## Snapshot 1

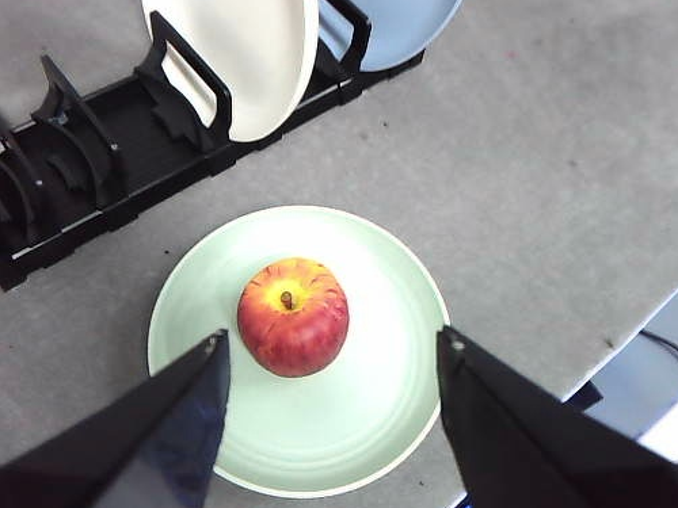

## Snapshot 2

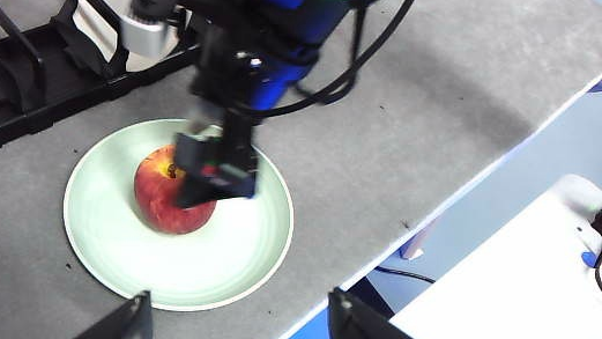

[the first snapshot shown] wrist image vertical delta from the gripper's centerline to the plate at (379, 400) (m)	0.180 down
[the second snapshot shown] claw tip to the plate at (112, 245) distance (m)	0.332
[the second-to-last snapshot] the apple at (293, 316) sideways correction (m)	0.024 left
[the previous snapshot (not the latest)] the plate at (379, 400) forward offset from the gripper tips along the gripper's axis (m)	0.226
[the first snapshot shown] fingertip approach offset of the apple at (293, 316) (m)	0.207
